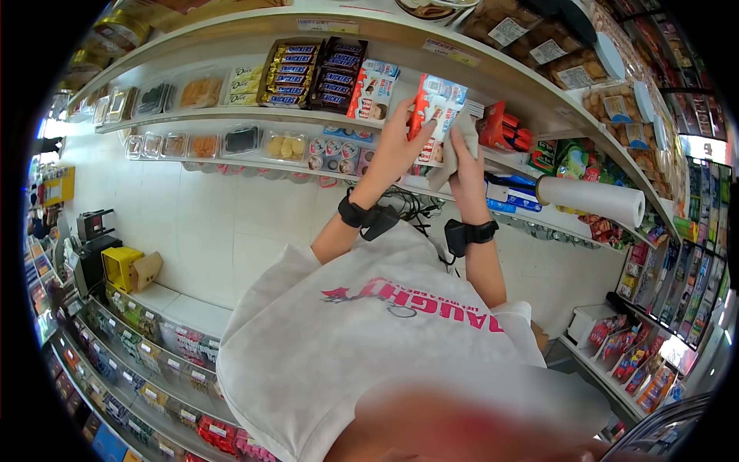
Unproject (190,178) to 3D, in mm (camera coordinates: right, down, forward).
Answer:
(-1451, -433, 1262)

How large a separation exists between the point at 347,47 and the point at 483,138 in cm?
46.8

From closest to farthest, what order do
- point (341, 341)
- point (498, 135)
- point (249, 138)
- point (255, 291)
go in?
1. point (341, 341)
2. point (255, 291)
3. point (498, 135)
4. point (249, 138)

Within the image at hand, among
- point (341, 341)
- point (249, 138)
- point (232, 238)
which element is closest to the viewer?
point (341, 341)

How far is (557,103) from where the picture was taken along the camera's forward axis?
1.171 ft

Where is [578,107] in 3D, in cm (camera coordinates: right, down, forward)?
(41.2, -27.7, 32.1)

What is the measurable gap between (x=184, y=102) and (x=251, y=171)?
3.040ft

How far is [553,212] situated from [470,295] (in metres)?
1.200

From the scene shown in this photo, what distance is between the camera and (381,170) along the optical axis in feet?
1.102

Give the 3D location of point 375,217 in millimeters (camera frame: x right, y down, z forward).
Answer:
(-17, -31, 382)

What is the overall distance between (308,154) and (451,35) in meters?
0.727

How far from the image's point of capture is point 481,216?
38.5cm

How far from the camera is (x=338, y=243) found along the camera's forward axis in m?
0.391

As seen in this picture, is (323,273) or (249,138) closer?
(323,273)

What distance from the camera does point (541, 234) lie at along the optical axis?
1.482 meters

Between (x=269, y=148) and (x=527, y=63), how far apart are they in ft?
3.151

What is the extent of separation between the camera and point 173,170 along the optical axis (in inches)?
48.52

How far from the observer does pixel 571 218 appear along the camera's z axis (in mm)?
1176

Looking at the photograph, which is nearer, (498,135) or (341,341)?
(341,341)

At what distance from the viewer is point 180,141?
0.786m

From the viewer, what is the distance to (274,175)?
1186 mm

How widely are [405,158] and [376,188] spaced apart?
6.1 centimetres

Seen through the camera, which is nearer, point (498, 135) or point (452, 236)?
point (452, 236)
